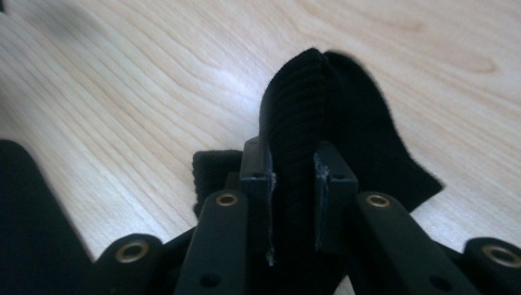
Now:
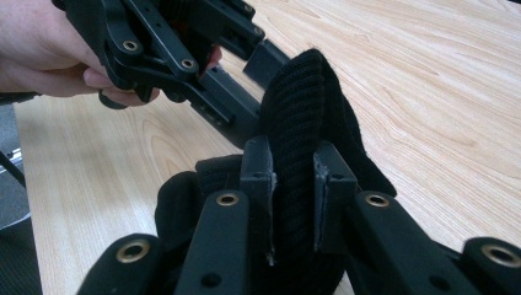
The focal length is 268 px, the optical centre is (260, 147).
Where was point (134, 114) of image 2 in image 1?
out of view
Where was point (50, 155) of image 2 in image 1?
out of view
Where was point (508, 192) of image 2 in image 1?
[469, 95]
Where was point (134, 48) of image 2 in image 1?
moved
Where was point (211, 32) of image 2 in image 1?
moved
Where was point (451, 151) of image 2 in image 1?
[391, 43]
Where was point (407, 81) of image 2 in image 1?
out of view
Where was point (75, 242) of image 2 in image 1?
out of view
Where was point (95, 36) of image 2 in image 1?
moved
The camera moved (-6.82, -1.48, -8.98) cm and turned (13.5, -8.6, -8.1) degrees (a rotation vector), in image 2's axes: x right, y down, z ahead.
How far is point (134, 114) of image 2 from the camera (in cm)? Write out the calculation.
Match in image 1: out of view, so can't triangulate
Estimated depth ~ 30.0 cm
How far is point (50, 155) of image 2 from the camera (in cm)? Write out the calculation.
Match in image 1: out of view, so can't triangulate
Estimated depth ~ 27.6 cm
